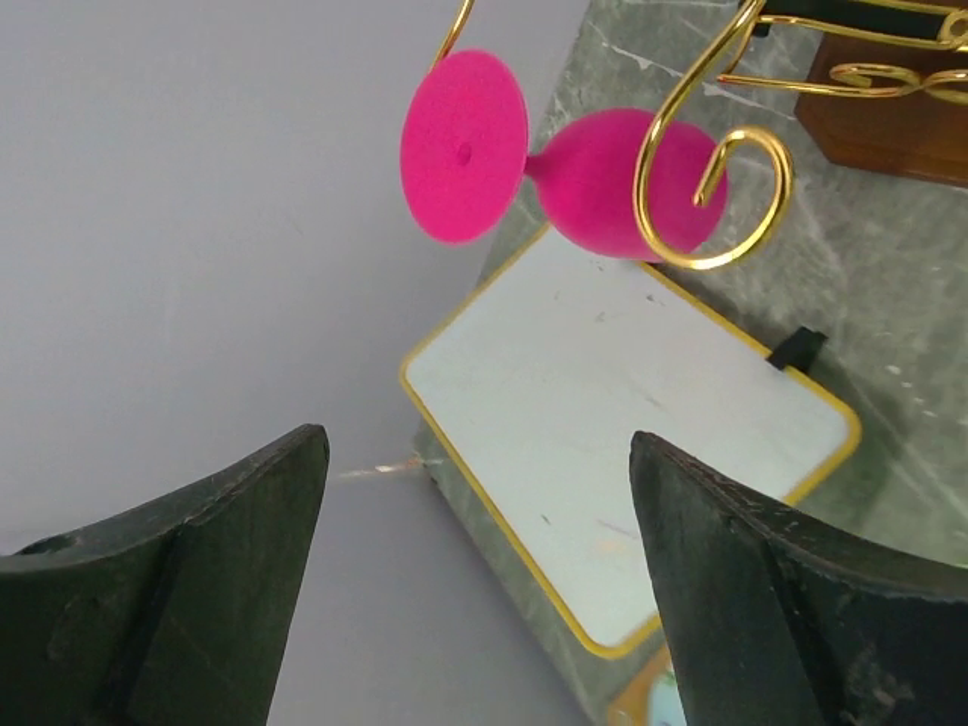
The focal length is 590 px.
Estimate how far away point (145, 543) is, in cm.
6.8
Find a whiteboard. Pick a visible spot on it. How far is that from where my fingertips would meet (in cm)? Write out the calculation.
Where the fingertips would meet: pixel (487, 441), depth ≈ 14.9 cm
Whiteboard: pixel (580, 351), depth ≈ 44.9 cm
Forward = object depth − fingertip depth = 44.9 − 14.9 = 30.0 cm
Right of the fingertips ≈ 7.3 cm
Down from the fingertips ≈ -3.0 cm
Distance = √(forward² + right² + down²) = √(30.0² + 7.3² + (-3.0)²) = 31.0 cm
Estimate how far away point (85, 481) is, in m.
0.550
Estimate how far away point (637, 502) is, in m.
0.122
